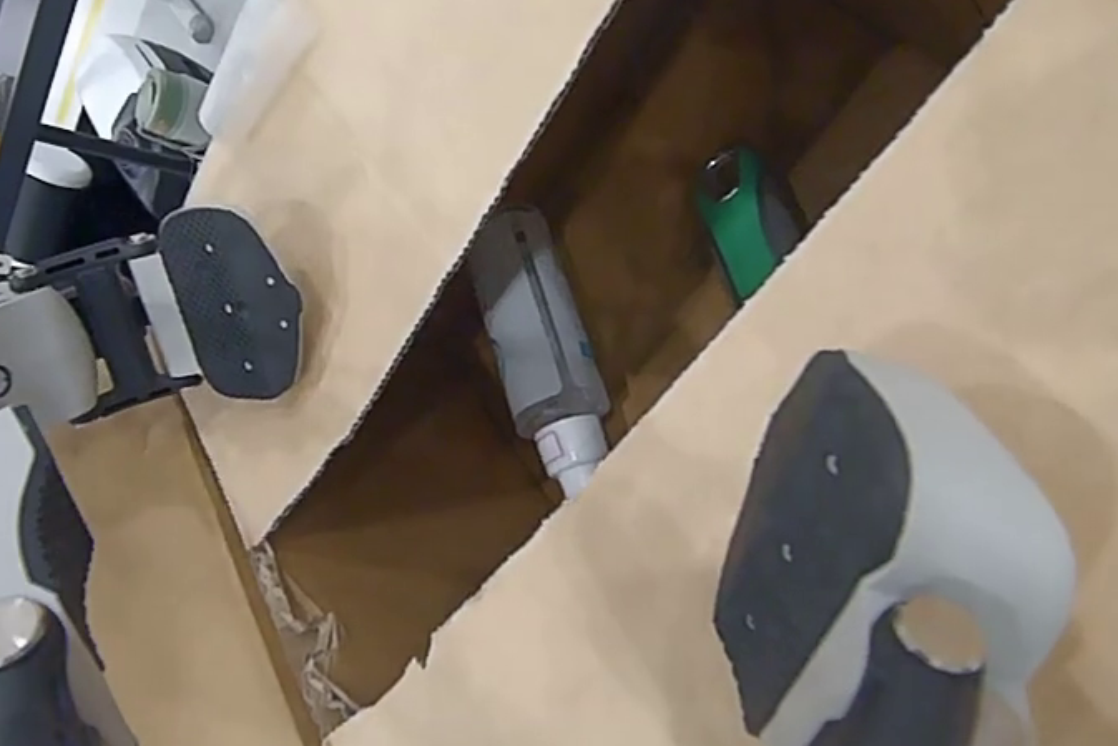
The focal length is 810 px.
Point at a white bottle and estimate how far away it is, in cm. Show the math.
Location: (544, 359)
Edges: (498, 365), (586, 338)
Apparent size = √((586 − 498)² + (365 − 338)²) = 92 px
Real size ≈ 3.6 cm
Depth = focal length × real size ÷ apparent size = 810 × 3.6 ÷ 92 = 31.7 cm
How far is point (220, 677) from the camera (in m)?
0.23
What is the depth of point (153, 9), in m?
2.08
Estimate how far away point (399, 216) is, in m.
0.20
